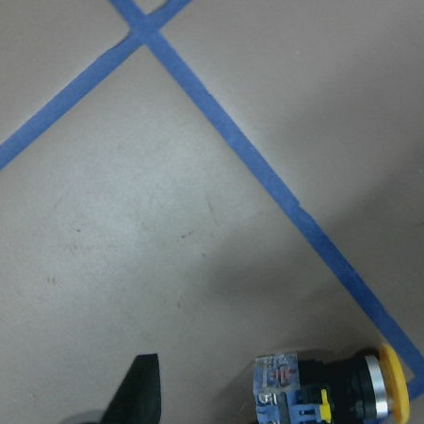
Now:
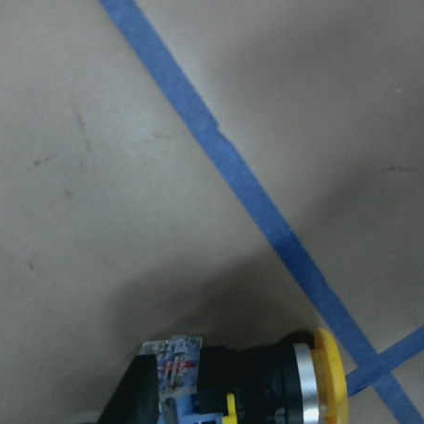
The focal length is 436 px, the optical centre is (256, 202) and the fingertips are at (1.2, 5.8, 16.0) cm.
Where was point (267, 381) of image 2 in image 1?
[348, 382]
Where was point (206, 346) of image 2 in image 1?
[301, 360]
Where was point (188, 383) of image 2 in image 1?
[293, 382]
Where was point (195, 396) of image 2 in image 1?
[298, 392]
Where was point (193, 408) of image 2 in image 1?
[297, 400]
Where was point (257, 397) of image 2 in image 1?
[342, 393]
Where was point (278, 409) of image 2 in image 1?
[357, 401]
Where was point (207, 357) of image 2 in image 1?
[303, 367]
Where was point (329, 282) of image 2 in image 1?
[387, 309]
